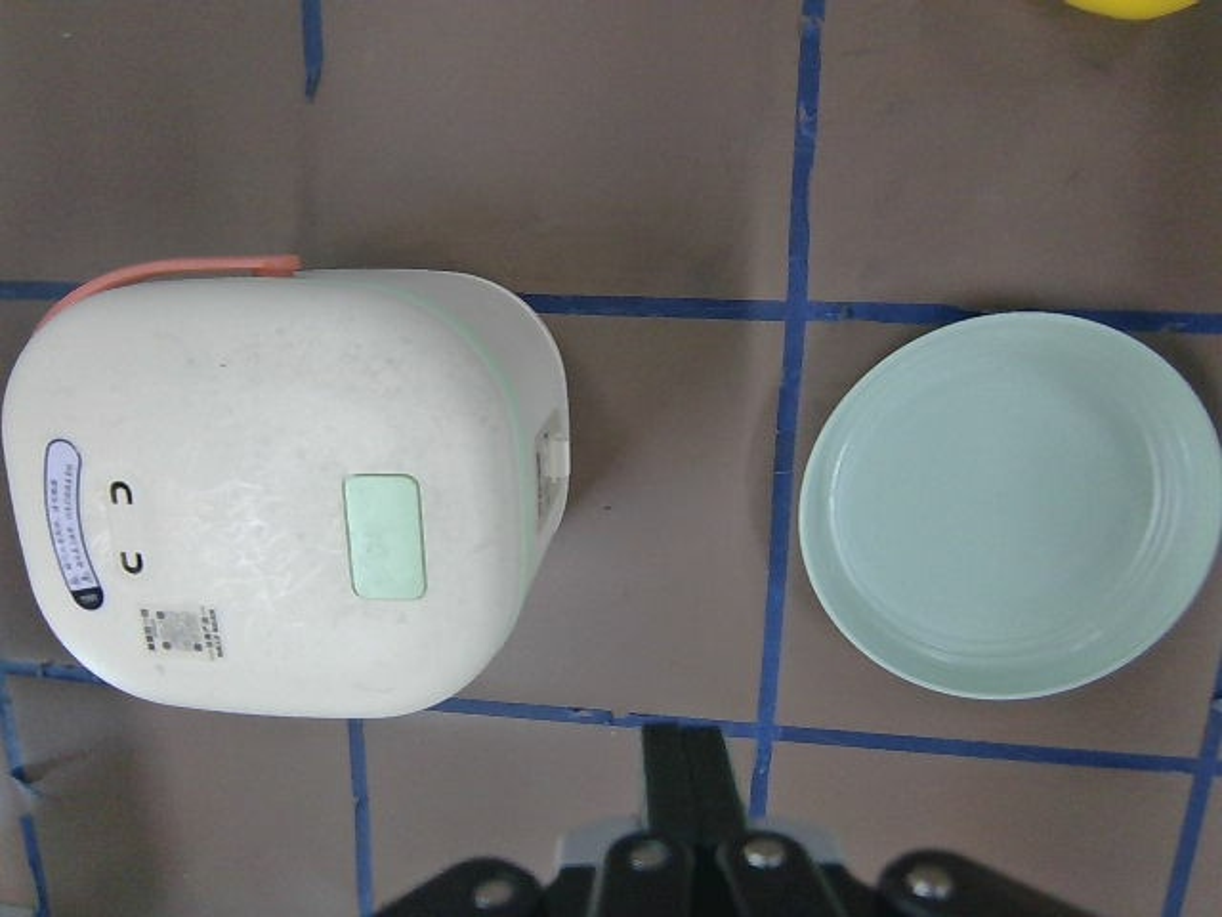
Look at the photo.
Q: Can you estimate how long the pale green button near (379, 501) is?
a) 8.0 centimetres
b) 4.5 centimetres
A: b
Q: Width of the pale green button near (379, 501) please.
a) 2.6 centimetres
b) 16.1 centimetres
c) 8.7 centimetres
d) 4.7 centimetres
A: a
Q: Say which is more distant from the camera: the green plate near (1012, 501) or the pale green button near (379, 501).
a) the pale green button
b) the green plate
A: b
